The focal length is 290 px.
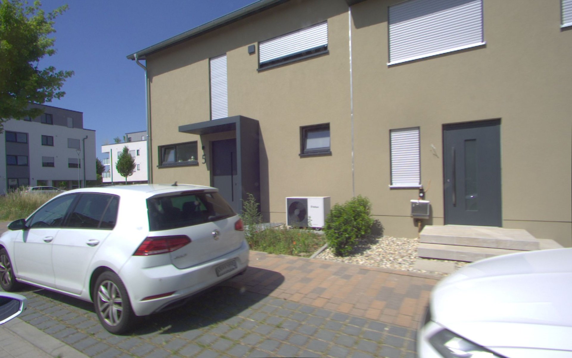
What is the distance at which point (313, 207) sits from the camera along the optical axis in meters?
7.35

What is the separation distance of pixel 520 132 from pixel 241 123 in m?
6.48

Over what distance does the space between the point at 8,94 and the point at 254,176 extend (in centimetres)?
581

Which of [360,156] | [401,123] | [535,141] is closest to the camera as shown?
[535,141]

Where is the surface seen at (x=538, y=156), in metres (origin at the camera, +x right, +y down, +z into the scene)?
(4.91, -0.52, 5.70)

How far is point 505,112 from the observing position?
5.96 m

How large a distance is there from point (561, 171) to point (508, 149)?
0.92 metres

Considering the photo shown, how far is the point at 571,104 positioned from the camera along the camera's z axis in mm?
5463

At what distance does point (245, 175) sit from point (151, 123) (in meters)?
5.85

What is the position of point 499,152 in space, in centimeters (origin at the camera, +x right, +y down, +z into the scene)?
(444, -64, 609)

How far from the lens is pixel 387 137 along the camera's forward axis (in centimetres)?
712

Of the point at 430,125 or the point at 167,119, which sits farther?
the point at 167,119

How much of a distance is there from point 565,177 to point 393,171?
310cm

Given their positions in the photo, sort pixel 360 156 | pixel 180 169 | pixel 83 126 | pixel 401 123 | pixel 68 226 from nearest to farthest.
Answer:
1. pixel 68 226
2. pixel 401 123
3. pixel 360 156
4. pixel 180 169
5. pixel 83 126

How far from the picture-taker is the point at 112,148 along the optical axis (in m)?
63.2

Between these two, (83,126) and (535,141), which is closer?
(535,141)

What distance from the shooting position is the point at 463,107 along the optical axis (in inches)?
249

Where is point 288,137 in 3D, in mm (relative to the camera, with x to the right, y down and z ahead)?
(71, -1321, 8547)

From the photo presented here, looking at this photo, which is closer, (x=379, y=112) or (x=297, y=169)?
(x=379, y=112)

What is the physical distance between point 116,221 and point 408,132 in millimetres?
6297

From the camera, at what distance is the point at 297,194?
27.6 ft

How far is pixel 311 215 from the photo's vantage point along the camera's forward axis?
7.38 m

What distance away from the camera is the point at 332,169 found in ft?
25.9
